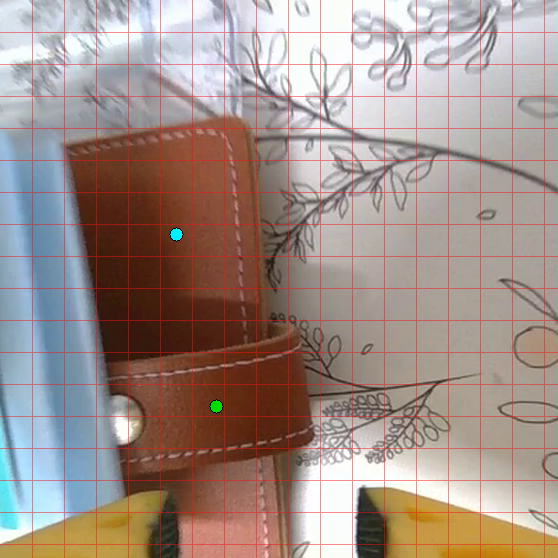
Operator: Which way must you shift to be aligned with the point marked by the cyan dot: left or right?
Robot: Hmm, left.
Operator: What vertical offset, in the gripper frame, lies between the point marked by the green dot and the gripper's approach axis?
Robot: Moving 0.5 inches up aligns it.
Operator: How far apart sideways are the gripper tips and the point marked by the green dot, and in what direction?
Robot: Roughly 0.4 inches left.
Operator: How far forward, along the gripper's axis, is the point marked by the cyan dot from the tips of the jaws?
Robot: Still 1.4 inches.
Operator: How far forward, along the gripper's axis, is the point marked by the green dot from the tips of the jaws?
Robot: About 0.6 inches, forward only.
